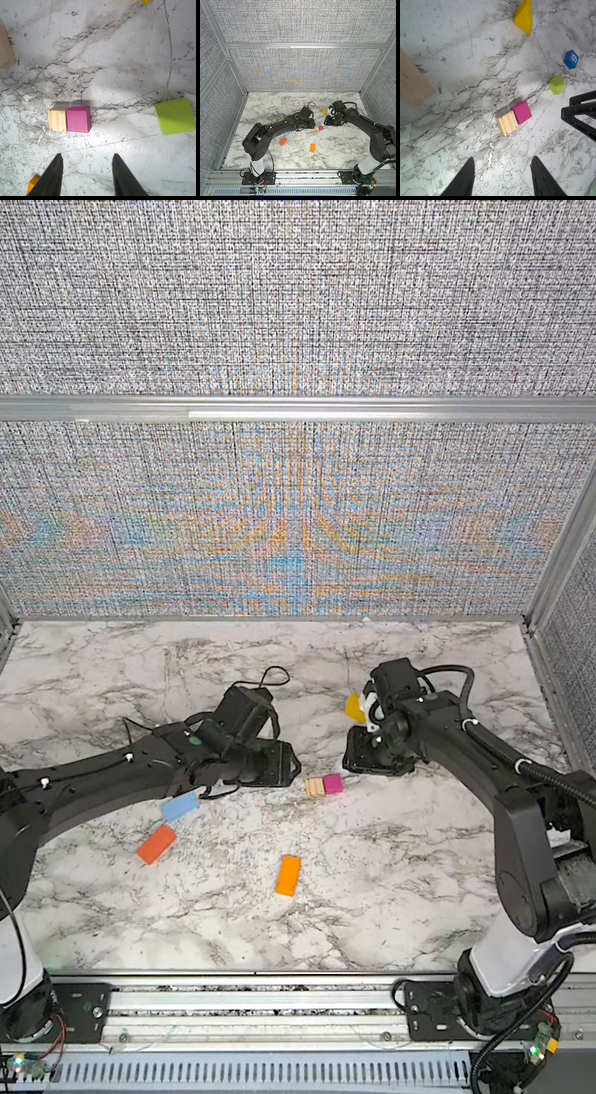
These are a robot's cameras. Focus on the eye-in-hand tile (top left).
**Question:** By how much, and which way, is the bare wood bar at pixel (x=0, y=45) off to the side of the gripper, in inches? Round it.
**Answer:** left: 5 inches

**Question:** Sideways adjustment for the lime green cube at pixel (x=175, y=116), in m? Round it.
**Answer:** right: 0.09 metres

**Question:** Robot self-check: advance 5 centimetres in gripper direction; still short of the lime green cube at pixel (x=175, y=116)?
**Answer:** no

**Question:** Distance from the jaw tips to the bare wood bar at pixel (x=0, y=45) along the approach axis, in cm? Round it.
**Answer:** around 13 centimetres

